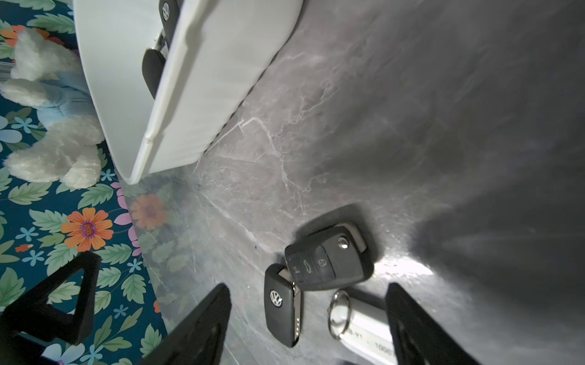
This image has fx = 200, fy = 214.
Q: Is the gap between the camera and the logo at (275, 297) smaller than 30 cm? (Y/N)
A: Y.
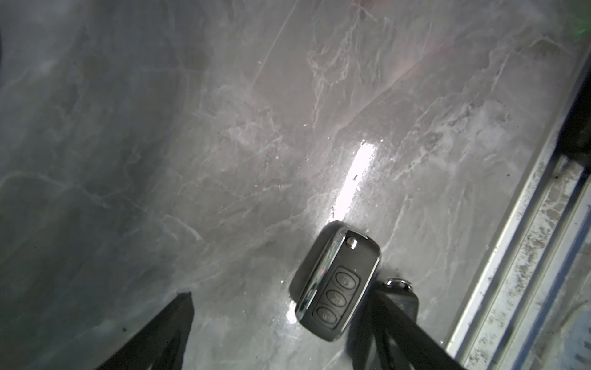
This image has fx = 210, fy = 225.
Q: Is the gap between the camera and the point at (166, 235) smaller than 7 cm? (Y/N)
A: N.
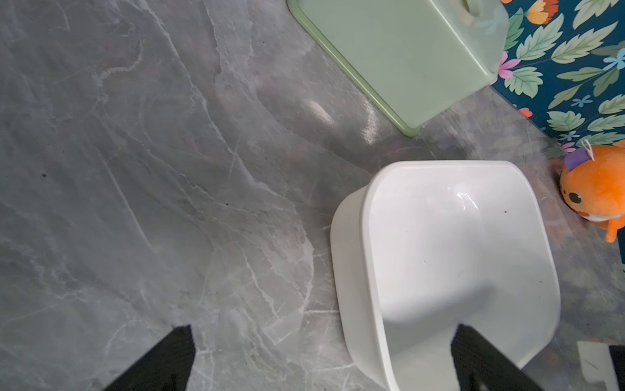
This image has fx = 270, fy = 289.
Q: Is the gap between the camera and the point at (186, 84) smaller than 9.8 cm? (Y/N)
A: N.
